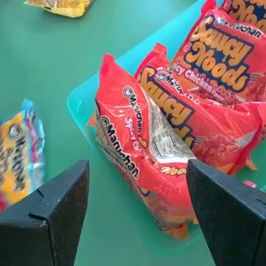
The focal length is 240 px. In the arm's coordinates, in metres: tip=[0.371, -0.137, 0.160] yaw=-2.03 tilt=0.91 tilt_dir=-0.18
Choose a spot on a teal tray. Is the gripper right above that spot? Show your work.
Teal tray: pixel (80, 100)
Spot straight below the gripper: (167, 202)
Offset right in the image ≈ -0.089 m
Offset up in the image ≈ 0.121 m
Image right, in the arm's axes = (cos(yaw), sin(yaw)) = (cos(-2.03), sin(-2.03)) = (-0.443, -0.896)
Image up, in the arm's axes = (-sin(yaw), cos(yaw)) = (0.896, -0.443)
Move = offset right × image right + offset up × image up = -0.089 × (-0.443, -0.896) + 0.121 × (0.896, -0.443) = (0.148, 0.026) m
Target = tip + move = (0.371, -0.137) + (0.148, 0.026) = (0.519, -0.111) m
Length of the move = √(0.148² + 0.026²) = 0.150 m
Lined up (within 0.02 m)? 0.150 ≥ 0.02, so no
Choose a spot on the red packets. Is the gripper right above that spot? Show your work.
Red packets: pixel (182, 126)
Spot straight below the gripper: (167, 202)
Offset right in the image ≈ 0.015 m
Offset up in the image ≈ 0.072 m
Image right, in the arm's axes = (cos(yaw), sin(yaw)) = (cos(-2.03), sin(-2.03)) = (-0.443, -0.896)
Image up, in the arm's axes = (-sin(yaw), cos(yaw)) = (0.896, -0.443)
Move = offset right × image right + offset up × image up = 0.015 × (-0.443, -0.896) + 0.072 × (0.896, -0.443) = (0.058, -0.045) m
Target = tip + move = (0.371, -0.137) + (0.058, -0.045) = (0.429, -0.182) m
Length of the move = √(0.058² + (-0.045)²) = 0.073 m
Lined up (within 0.02 m)? 0.073 ≥ 0.02, so no
